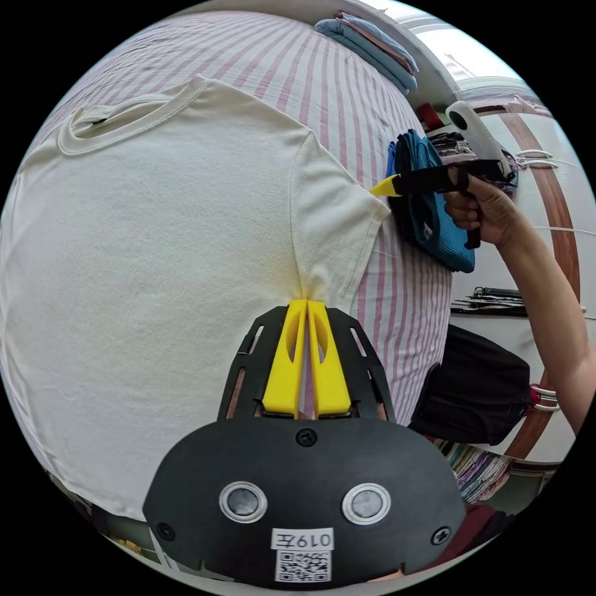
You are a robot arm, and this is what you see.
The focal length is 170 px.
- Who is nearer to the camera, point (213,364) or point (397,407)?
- Point (213,364)
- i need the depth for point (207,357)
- Around 144 mm
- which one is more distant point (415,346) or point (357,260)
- Point (415,346)
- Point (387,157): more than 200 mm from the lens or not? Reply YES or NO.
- YES
